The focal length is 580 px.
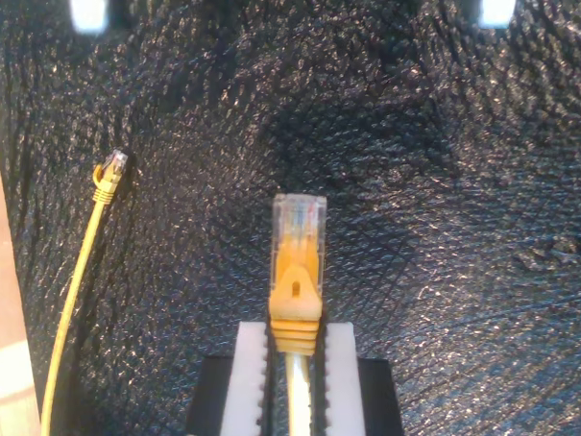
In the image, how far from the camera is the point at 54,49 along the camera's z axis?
0.42m

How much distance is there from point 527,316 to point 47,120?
0.35m

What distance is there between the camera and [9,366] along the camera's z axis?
17.70 inches

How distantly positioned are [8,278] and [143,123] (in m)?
0.17

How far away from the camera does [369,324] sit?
1.273 ft

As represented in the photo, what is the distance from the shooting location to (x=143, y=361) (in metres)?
0.41

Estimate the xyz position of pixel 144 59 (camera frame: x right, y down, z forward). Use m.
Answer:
(-0.102, -0.111, 0.412)

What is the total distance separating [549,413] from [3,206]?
0.41 metres

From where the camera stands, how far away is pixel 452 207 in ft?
1.25

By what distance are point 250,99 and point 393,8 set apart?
11.2cm

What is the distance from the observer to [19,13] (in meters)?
0.42

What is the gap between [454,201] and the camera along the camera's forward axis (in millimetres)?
381

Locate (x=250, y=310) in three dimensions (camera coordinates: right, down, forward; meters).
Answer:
(-0.027, 0.063, 0.398)

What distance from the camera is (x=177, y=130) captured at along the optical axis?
1.344 feet
